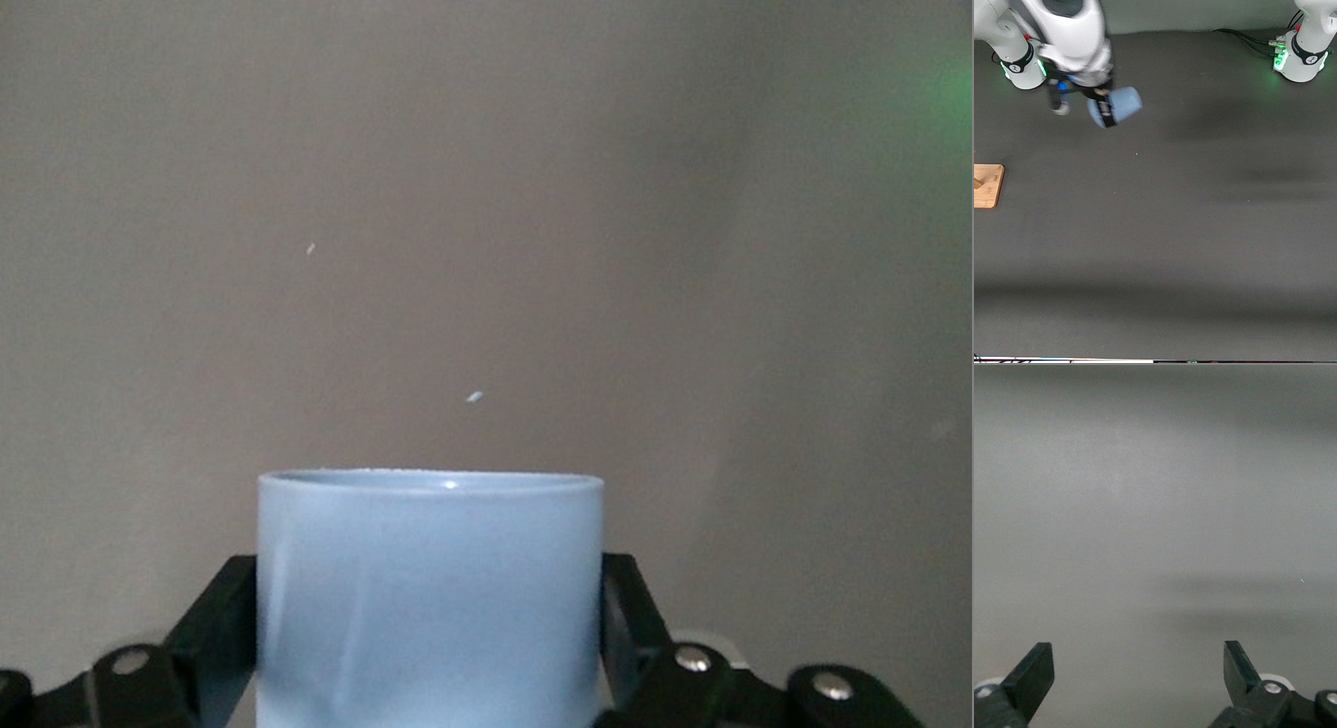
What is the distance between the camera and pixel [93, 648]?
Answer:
approx. 19.9 inches
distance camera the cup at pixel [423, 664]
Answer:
approx. 4.4 inches
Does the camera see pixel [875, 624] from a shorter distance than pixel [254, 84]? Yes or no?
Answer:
no
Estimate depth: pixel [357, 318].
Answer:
approx. 19.5 inches
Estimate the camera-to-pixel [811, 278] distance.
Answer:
approx. 21.0 inches
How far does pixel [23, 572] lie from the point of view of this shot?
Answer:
approx. 19.4 inches
